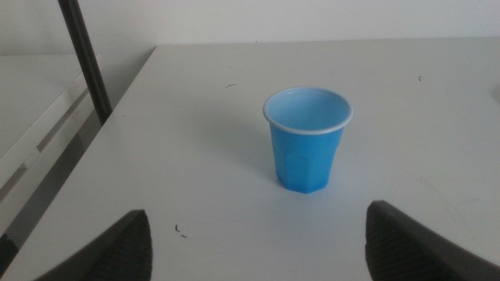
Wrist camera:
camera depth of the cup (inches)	11
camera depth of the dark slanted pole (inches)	17
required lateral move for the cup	right
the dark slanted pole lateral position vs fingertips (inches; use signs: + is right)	-8
